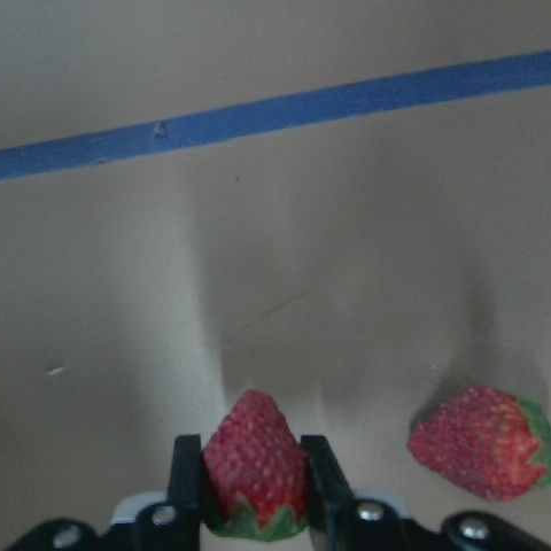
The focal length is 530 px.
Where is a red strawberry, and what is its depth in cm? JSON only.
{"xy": [255, 462], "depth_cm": 14.0}
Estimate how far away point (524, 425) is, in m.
0.148
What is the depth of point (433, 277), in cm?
16.8
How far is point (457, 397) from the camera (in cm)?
16.3
